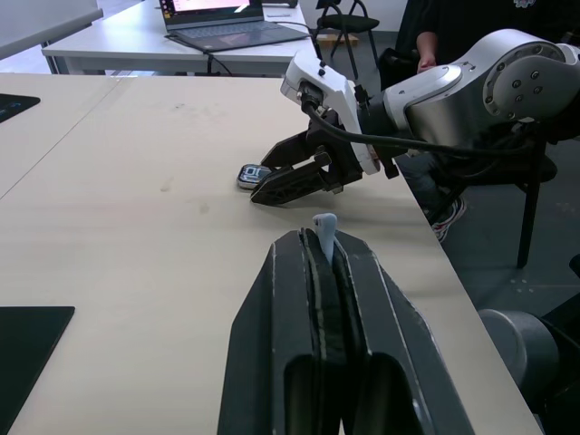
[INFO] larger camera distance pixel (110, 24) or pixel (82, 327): Pixel (110, 24)
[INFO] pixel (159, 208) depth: 31.4 centimetres
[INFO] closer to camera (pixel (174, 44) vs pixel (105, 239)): Pixel (105, 239)
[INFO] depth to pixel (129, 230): 28.9 centimetres
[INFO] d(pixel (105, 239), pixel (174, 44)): 81.0 centimetres
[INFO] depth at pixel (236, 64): 87.6 centimetres
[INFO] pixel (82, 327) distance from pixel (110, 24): 118.6 centimetres
